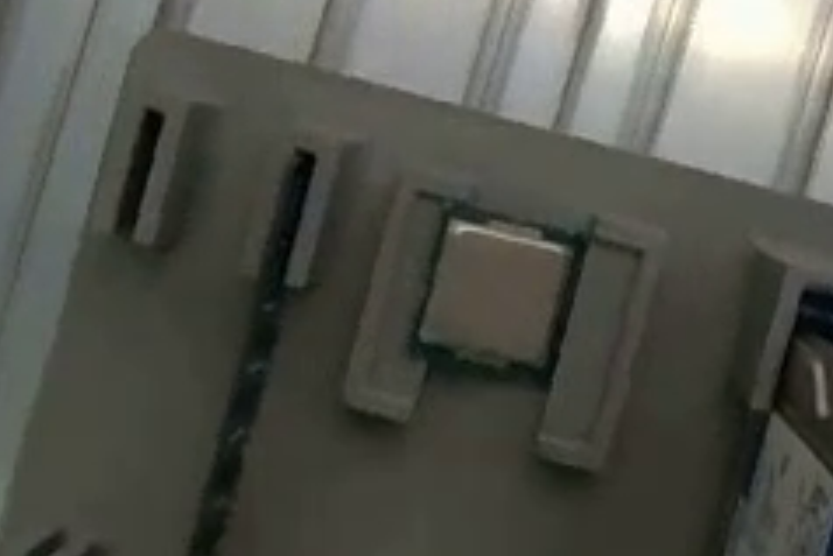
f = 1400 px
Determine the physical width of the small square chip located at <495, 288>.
3.2 centimetres

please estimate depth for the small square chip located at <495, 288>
32.9 centimetres

